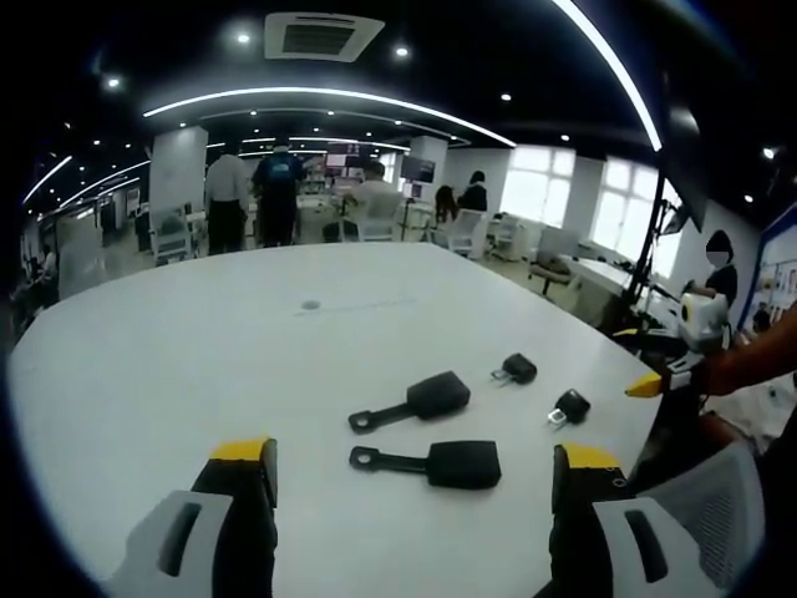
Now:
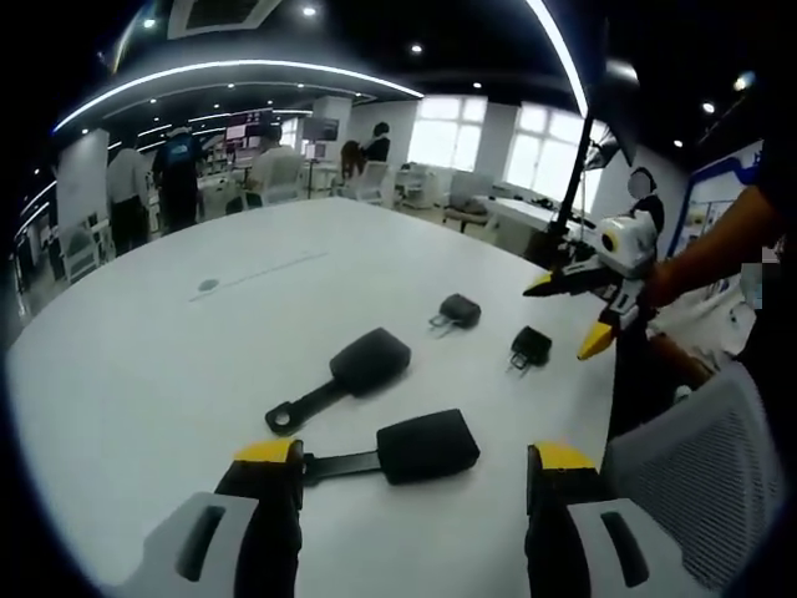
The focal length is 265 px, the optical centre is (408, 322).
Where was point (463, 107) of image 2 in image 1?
[553, 160]
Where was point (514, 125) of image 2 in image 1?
[601, 181]
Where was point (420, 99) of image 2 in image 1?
[512, 148]
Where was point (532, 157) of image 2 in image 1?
[617, 216]
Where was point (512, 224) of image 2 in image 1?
[592, 287]
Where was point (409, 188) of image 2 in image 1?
[499, 239]
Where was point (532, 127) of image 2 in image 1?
[617, 184]
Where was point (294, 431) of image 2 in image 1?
[369, 432]
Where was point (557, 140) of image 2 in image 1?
[640, 198]
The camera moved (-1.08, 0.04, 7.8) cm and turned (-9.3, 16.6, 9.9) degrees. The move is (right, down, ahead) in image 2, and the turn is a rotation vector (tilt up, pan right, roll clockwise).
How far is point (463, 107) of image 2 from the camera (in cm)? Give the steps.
Match in image 1: (553, 160)
Lens distortion: too large to triangulate
Depth ≈ 384.1 cm
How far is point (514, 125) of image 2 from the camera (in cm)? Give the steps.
Match in image 1: (601, 181)
Lens distortion: too large to triangulate
Depth ≈ 351.9 cm
